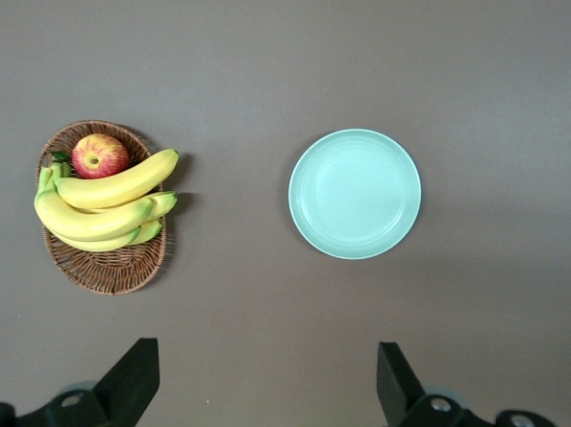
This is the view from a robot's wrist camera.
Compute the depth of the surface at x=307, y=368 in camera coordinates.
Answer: 64.2 centimetres
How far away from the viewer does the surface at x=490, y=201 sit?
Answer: 57.0 centimetres
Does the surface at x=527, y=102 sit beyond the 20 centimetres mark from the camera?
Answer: yes
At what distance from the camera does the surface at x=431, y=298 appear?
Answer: 60.3 centimetres
